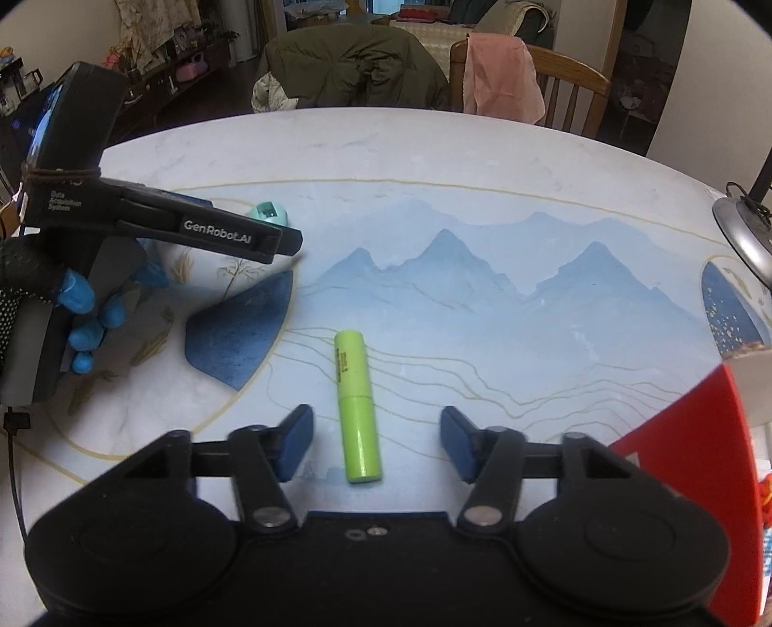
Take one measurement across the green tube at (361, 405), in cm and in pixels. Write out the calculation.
True span ≈ 1.7 cm
Opposite edges: (339, 408), (374, 404)
Span in the image = sqrt((374 - 339)^2 + (408 - 404)^2) = 35 px
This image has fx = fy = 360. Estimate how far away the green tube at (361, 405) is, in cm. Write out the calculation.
Depth = focal length * true span / span in the image = 360 * 1.7 / 35 = 17.5 cm
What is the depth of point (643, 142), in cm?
207.8
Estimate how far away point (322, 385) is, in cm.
19.8
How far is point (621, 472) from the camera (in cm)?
6.7
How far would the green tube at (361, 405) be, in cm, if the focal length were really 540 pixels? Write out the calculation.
Depth = focal length * true span / span in the image = 540 * 1.7 / 35 = 26.2 cm
